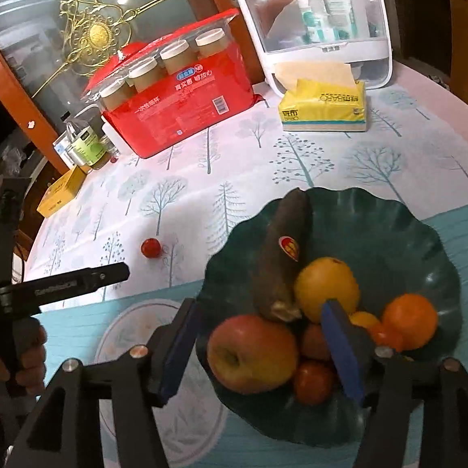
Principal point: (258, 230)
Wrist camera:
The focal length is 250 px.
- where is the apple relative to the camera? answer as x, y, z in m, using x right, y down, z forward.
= [-0.006, 0.078, 0.153]
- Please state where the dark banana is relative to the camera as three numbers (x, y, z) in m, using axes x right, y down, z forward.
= [0.020, 0.014, 0.211]
